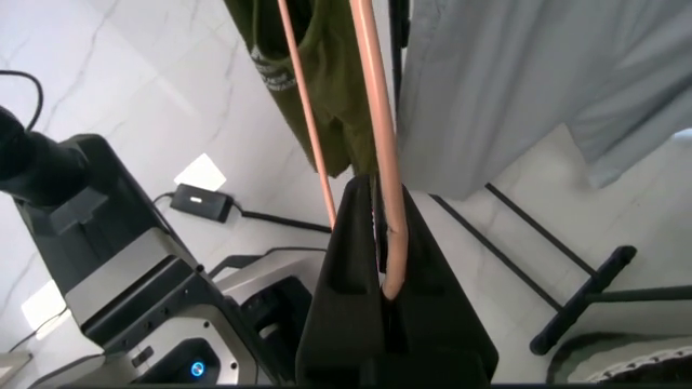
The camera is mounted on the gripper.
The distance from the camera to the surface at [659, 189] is 1.0 meters.
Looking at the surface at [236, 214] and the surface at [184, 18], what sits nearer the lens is the surface at [236, 214].
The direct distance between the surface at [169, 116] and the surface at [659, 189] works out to 1.7 meters.
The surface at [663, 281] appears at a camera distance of 0.9 meters.
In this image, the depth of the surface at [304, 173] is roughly 1.2 meters.
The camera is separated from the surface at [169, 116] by 1.4 meters.
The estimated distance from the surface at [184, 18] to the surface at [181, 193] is 0.9 meters.
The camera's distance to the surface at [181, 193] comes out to 1.2 meters.
